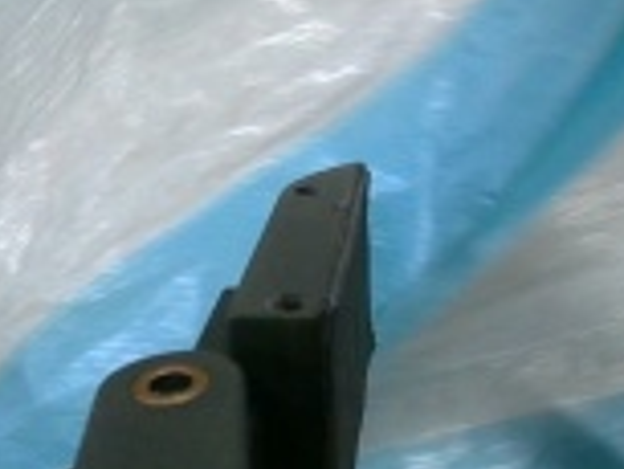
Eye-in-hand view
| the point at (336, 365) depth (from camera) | 3.2 inches |
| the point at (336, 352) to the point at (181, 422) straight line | 0.6 inches |
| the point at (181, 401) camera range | 2.8 inches |
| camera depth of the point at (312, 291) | 3.1 inches |
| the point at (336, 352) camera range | 3.1 inches |
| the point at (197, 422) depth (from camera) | 2.7 inches |
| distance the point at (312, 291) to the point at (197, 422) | 0.6 inches |
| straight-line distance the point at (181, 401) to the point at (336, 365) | 0.6 inches |
